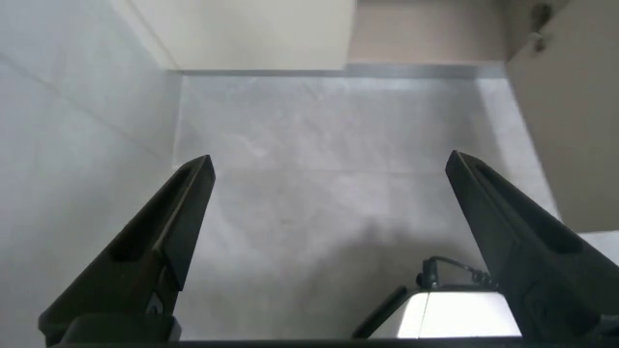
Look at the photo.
Operator: What's the distance to the point at [427, 242] from the camera position? I need it in centimeters. Answer in a sentence.
Robot: The distance between the camera and the point at [427, 242] comes out to 74.6 cm.
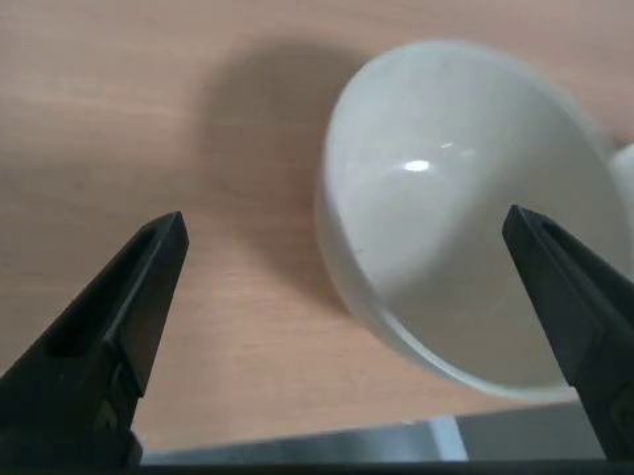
Operator: What's the distance to the point at [305, 61] from the camera position? I need it in centimeters. Answer in a sentence.
Robot: The distance between the camera and the point at [305, 61] comes out to 21.9 cm.
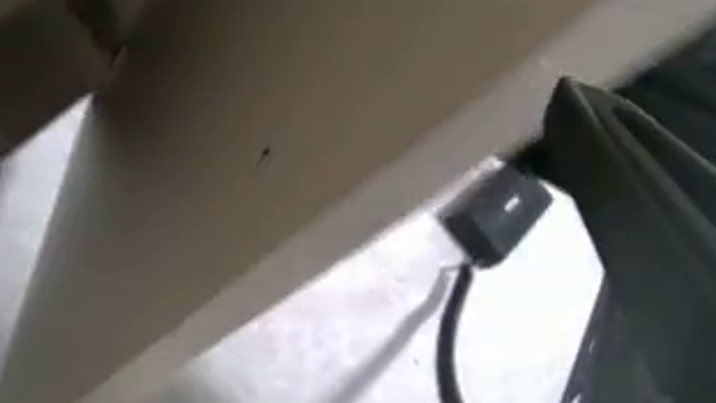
Operator: What's the distance to the point at [247, 194] from the camera position? I need it in centimeters. Answer in a sentence.
Robot: The distance between the camera and the point at [247, 194] comes out to 25.2 cm.
